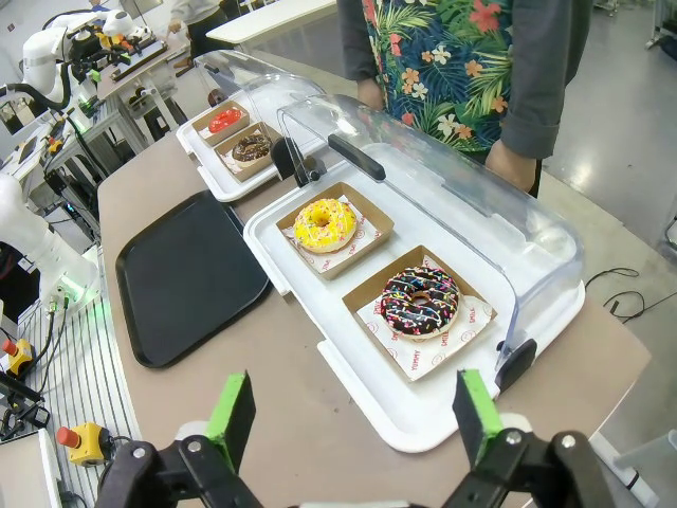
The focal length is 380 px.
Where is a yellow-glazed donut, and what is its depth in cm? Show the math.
Location: (325, 224)
Edges: (294, 225), (355, 225)
Size in the image = 355 − 294 = 61 px
Physical size ≈ 9.3 cm
Depth = focal length × physical size / size in the image = 380 × 9.3 / 61 = 57.9 cm
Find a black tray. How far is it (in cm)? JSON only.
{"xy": [191, 275], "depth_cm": 62.1}
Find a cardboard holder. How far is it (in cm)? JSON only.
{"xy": [384, 224], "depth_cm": 53.7}
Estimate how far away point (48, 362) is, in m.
0.79
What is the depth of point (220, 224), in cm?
67.8
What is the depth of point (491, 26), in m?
0.45
